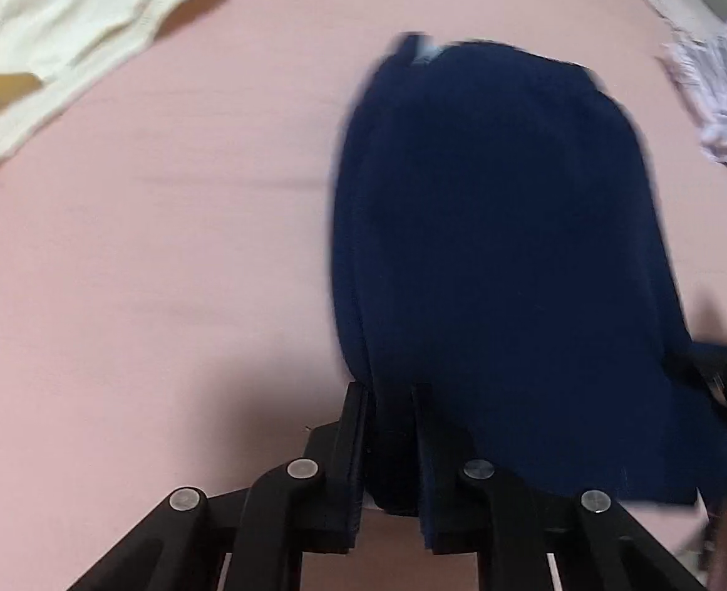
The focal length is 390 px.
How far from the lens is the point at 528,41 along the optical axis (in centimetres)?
27.0

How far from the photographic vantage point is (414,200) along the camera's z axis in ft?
0.49

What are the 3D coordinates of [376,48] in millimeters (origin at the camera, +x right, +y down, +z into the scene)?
(6, -166, 220)

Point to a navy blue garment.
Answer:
[494,240]

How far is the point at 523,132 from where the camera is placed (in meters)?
0.16

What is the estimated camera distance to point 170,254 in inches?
6.10

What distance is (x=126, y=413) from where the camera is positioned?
13.4 centimetres

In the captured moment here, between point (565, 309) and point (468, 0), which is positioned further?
point (468, 0)

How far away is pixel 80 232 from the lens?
0.483ft

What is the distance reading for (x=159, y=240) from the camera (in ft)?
0.51

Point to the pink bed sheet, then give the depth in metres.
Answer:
[142,273], 0.150 metres

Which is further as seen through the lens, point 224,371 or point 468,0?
point 468,0

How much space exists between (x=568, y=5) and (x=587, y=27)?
1.83 inches

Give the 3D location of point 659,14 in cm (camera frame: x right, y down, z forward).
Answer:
(61.8, -60.4, 45.9)

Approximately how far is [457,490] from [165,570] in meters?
0.06

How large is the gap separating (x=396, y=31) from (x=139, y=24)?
0.19 metres

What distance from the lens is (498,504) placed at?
6.2 cm

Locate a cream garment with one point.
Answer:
(49, 52)
